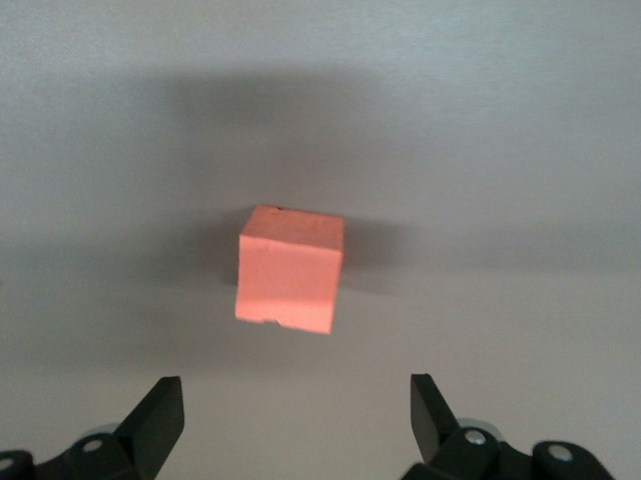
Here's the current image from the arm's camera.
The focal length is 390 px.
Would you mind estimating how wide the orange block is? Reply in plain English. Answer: Close to 63 millimetres.
